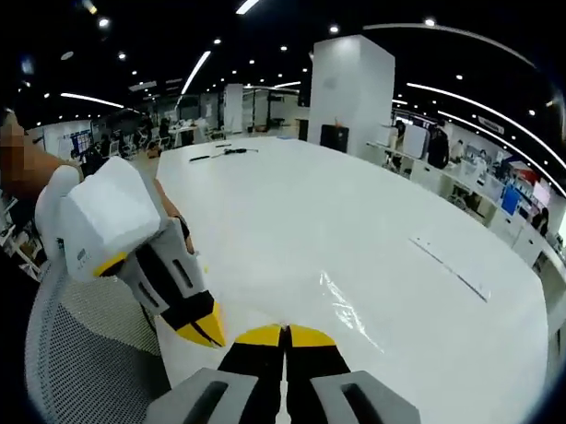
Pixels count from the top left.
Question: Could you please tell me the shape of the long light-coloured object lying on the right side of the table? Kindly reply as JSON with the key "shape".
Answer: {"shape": "long, thin and straight"}

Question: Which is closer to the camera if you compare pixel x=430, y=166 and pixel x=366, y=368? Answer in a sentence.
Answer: Looking at pixel x=430, y=166 and pixel x=366, y=368, what sits nearer the lens is pixel x=366, y=368.

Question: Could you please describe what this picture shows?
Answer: A wide-angle view from a gripper with black and yellow fingertips shows a large white table in an open office, with a second hand-held gripper on the left and a few items on the table.

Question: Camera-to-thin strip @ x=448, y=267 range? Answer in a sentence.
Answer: Seen from the camera, the thin strip @ x=448, y=267 lies at a depth of 33.8 cm.

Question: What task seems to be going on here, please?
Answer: Handling a clear plastic item with grippers

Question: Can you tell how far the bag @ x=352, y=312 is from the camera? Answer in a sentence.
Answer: Along the camera's viewing axis, the bag @ x=352, y=312 is 25.7 cm out.

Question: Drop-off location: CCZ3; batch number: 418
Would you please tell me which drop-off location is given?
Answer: The drop-off location given is CCZ3.

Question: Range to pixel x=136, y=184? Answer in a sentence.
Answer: Pixel x=136, y=184 is at a depth of 9.6 cm.

